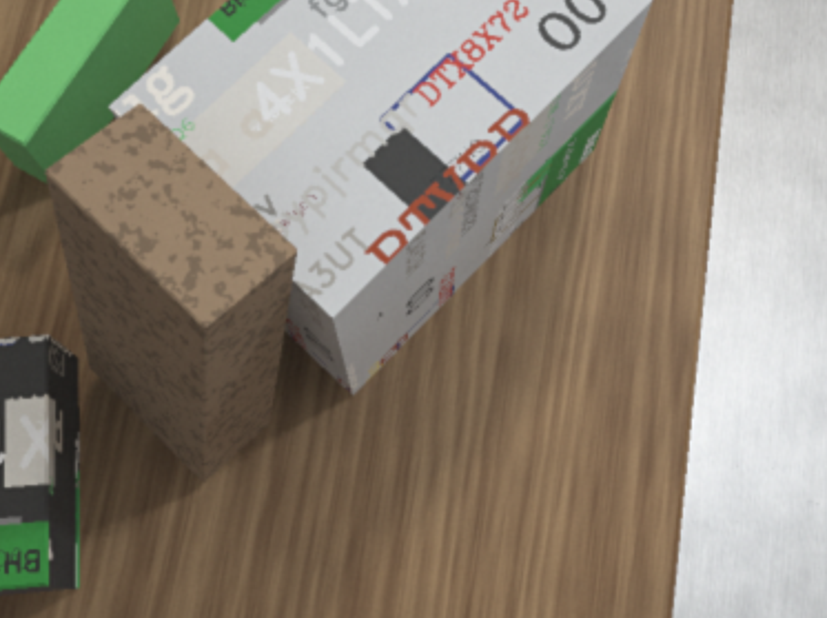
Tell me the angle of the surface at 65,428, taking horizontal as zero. 90 deg
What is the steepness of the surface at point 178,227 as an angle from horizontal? 13 deg
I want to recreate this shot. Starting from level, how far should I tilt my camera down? 76 deg
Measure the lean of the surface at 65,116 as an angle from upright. 0 deg
